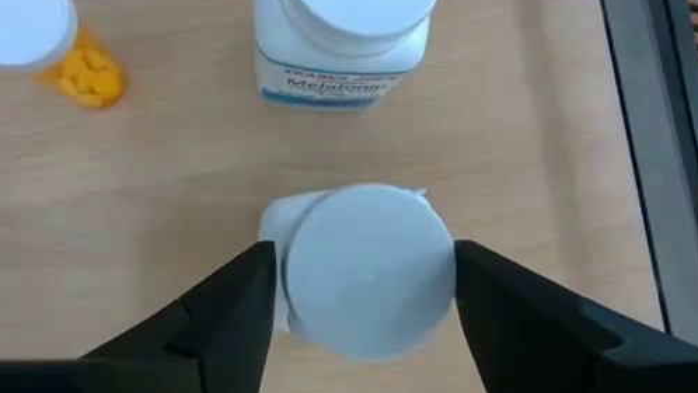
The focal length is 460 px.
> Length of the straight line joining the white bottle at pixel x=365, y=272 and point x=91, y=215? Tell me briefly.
I get 0.120 m.
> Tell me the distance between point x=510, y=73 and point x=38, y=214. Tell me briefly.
I'd say 0.199 m.
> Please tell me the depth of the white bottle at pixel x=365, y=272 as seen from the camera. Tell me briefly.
Looks like 0.099 m.
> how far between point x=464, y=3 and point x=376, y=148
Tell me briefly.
That's roughly 0.077 m.
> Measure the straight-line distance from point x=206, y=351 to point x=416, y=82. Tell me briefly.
0.159 m
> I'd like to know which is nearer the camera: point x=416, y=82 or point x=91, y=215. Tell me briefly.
Point x=91, y=215 is nearer the lens.
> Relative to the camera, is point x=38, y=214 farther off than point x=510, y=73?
No
